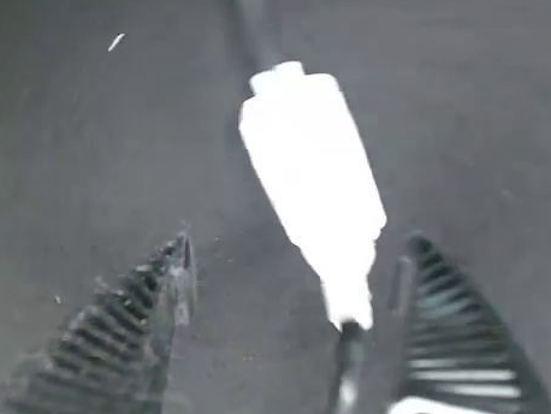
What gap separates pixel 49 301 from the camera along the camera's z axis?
204mm

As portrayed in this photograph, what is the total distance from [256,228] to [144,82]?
2.53 inches

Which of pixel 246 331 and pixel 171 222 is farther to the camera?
pixel 246 331

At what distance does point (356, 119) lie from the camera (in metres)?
0.178

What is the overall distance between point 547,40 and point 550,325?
4.56 inches

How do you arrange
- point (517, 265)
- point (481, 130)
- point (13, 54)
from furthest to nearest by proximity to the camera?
point (517, 265) → point (481, 130) → point (13, 54)

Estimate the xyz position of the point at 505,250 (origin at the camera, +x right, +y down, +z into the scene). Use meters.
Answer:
(0.084, 0.016, 0.208)

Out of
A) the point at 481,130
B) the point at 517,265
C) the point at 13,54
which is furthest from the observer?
the point at 517,265

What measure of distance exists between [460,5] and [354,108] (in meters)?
0.042

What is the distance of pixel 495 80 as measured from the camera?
17.6cm

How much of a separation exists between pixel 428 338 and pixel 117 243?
0.418 ft

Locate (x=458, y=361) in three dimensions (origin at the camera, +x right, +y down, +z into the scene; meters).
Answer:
(0.030, 0.025, 0.093)

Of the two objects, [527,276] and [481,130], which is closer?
[481,130]

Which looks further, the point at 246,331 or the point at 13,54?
the point at 246,331

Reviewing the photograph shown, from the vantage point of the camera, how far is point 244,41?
163 millimetres

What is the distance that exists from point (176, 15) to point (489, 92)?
0.101 meters

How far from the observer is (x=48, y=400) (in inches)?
3.21

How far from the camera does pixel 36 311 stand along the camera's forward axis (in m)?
0.205

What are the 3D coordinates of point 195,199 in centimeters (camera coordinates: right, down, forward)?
(-2.8, -0.3, 18.8)

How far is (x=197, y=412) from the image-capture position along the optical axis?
9.34 inches

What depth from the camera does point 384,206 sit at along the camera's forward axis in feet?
0.638

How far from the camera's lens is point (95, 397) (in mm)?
84

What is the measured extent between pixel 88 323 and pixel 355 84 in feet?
0.371
